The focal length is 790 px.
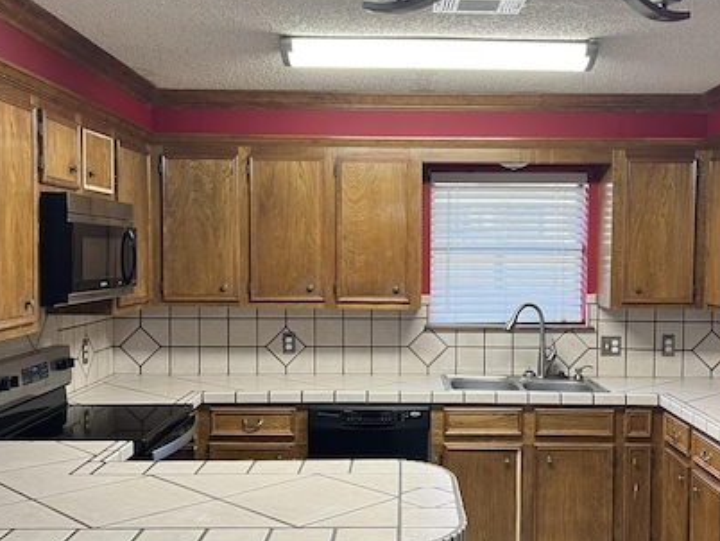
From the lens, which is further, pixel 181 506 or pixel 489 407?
pixel 489 407

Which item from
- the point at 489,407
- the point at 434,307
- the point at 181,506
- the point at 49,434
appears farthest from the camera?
the point at 434,307

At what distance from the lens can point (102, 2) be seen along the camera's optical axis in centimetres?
271

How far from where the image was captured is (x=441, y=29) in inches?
113

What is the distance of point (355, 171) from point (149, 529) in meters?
2.47

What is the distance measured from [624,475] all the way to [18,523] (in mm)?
2737

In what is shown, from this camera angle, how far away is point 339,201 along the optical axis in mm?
4028

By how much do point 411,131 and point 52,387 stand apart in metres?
2.06

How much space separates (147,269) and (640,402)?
248cm

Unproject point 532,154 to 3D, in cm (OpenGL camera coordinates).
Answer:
(88, 59, -401)

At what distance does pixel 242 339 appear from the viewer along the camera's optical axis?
14.3ft

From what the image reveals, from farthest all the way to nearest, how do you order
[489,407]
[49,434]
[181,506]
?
[489,407] > [49,434] > [181,506]

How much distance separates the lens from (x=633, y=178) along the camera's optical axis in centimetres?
396

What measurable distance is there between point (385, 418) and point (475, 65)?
165 centimetres

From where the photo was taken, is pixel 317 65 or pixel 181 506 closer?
pixel 181 506

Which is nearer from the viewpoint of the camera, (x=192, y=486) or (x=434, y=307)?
(x=192, y=486)

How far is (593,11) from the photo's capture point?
2.61m

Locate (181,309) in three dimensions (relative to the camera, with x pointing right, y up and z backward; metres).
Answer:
(-0.96, -0.21, -4.37)

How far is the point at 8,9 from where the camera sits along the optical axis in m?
2.65

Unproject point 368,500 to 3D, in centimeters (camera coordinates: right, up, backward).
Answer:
(2, -60, -204)

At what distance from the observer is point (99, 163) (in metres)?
3.40

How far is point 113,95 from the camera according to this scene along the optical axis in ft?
12.1

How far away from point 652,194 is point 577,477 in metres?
1.47
